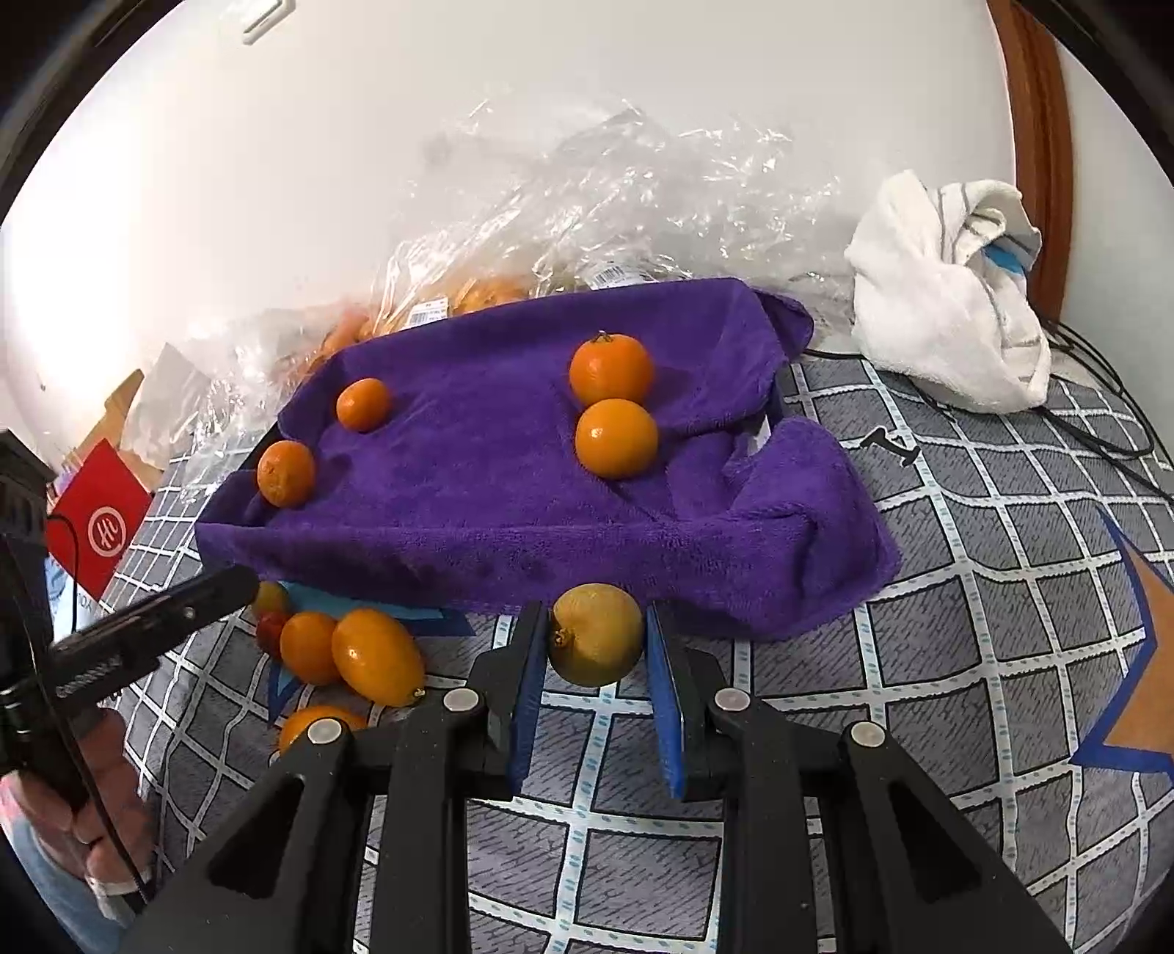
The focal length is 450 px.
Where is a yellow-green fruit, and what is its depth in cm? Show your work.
Pixel: (596, 635)
Edges: (593, 687), (600, 584)
Span in pixels = √((600 - 593)² + (687 - 584)²) = 103 px
Real span ≈ 2.6 cm
Depth = focal length · real span / span in pixels = 450 · 2.6 / 103 = 11.4 cm
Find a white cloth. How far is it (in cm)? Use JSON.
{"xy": [954, 294], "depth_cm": 15.0}
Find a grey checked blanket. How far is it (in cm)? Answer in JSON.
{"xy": [954, 623], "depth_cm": 11.0}
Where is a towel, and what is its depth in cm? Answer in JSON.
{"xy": [514, 470], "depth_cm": 21.7}
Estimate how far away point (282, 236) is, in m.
0.399
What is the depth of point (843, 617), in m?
0.132
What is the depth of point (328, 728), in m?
0.062
